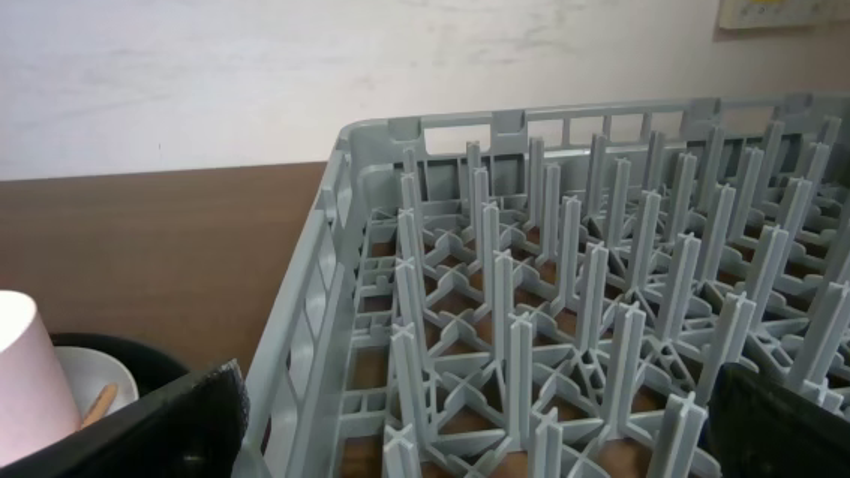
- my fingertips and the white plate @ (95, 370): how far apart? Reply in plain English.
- The gap is 29.7 cm.
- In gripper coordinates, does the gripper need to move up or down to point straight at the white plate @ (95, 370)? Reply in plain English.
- Move the gripper down.
